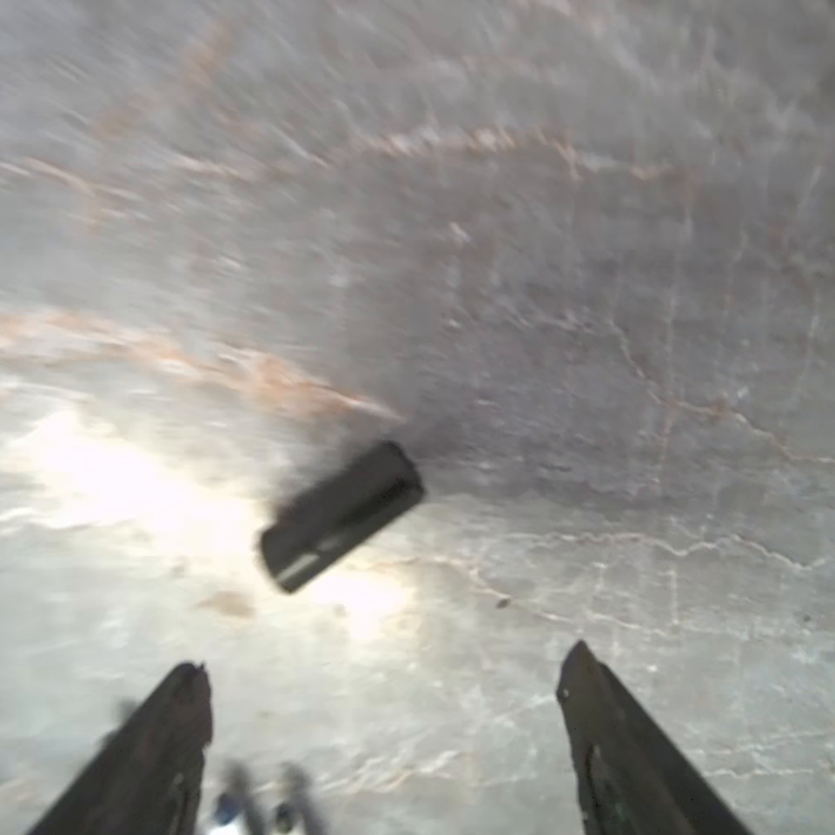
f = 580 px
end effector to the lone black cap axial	27 mm
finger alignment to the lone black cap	8 mm left; 12 mm up
